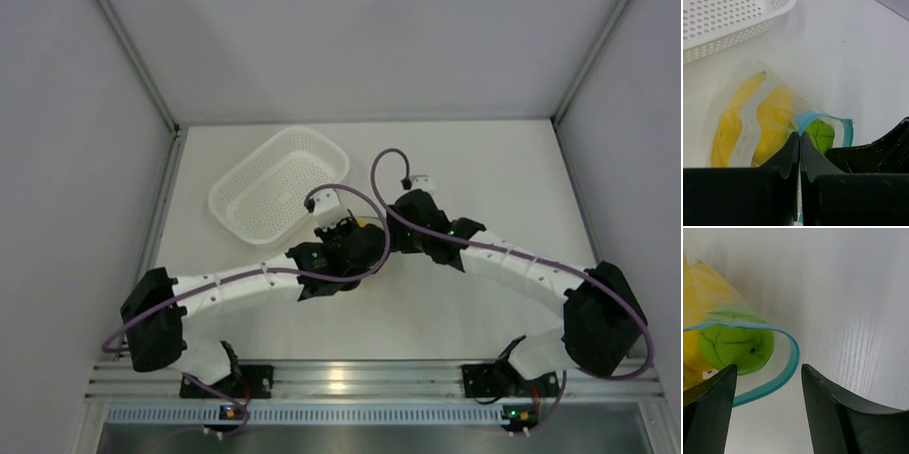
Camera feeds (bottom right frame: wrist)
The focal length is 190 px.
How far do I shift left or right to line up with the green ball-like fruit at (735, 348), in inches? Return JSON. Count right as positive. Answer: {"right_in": -1.0}
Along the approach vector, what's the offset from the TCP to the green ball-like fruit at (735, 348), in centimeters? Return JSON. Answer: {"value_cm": 1.3}
